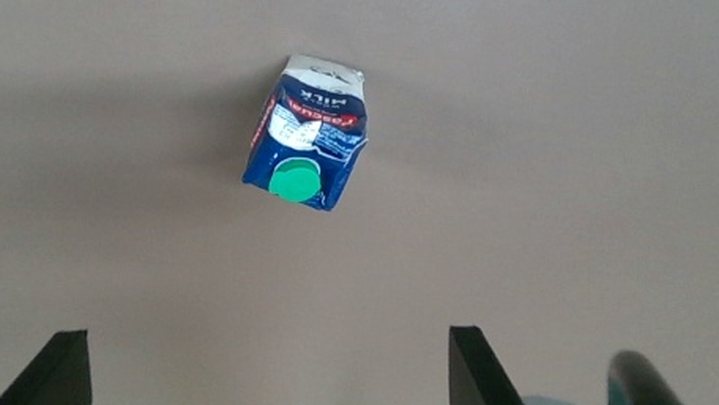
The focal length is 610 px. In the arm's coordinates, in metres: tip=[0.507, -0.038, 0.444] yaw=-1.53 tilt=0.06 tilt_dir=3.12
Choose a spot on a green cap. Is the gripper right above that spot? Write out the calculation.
Green cap: pixel (297, 175)
Going straight down, the gripper lands at: (290, 142)
Gap right in the image ≈ 0.004 m
Gap up in the image ≈ -0.023 m
Image right, in the arm's axes = (cos(yaw), sin(yaw)) = (cos(-1.53), sin(-1.53)) = (0.041, -0.999)
Image up, in the arm's axes = (-sin(yaw), cos(yaw)) = (0.999, 0.041)
Move = gap right × image right + gap up × image up = 0.004 × (0.041, -0.999) + (-0.023) × (0.999, 0.041) = (-0.023, -0.005) m
Goal = tip + move = (0.507, -0.038) + (-0.023, -0.005) = (0.484, -0.043) m
Distance to move = √((-0.023)² + (-0.005)²) = 0.024 m
Lined up (within 0.02 m)? 0.024 ≥ 0.02, so no
